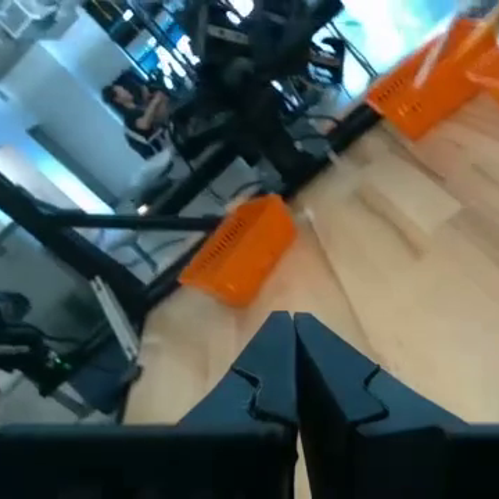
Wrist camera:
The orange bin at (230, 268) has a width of 15.2 centimeters.
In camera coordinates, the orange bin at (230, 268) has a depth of 54.5 centimeters.
